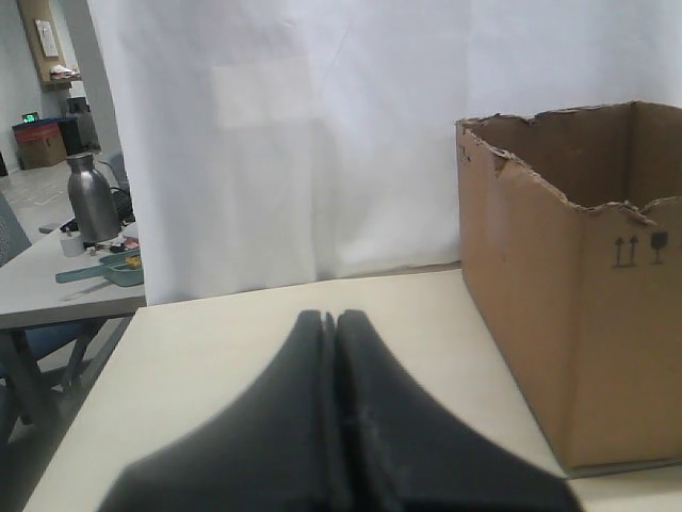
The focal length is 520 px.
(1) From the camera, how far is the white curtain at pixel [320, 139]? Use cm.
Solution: 64.1cm
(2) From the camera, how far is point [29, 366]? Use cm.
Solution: 105.4cm
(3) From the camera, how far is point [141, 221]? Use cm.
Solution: 65.8cm
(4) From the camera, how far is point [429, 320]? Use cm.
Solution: 58.3cm
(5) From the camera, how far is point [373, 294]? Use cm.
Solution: 65.6cm
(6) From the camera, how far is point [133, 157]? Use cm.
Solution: 62.8cm
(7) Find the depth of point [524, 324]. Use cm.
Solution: 42.0cm
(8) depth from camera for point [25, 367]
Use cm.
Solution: 104.4cm
